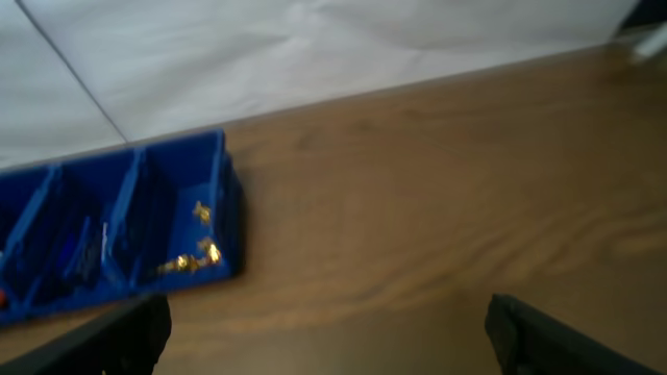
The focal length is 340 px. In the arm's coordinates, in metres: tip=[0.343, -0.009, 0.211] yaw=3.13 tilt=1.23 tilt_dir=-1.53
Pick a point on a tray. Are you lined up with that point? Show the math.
Tray: pixel (226, 166)
Going straight down, the gripper lands: below the image
Error right in the image ≈ -0.153 m
Error up in the image ≈ 0.242 m
Image right, in the arm's axes = (cos(yaw), sin(yaw)) = (cos(3.13), sin(3.13)) = (-1.000, 0.012)
Image up, in the arm's axes = (-sin(yaw), cos(yaw)) = (-0.012, -1.000)
Move = error right × image right + error up × image up = -0.153 × (-1.000, 0.012) + 0.242 × (-0.012, -1.000) = (0.150, -0.244) m
Goal = tip + move = (0.343, -0.009) + (0.150, -0.244) = (0.493, -0.253) m
Distance to move = √(0.150² + (-0.244)²) = 0.286 m
Lined up (within 0.02 m)? 0.286 ≥ 0.02, so no
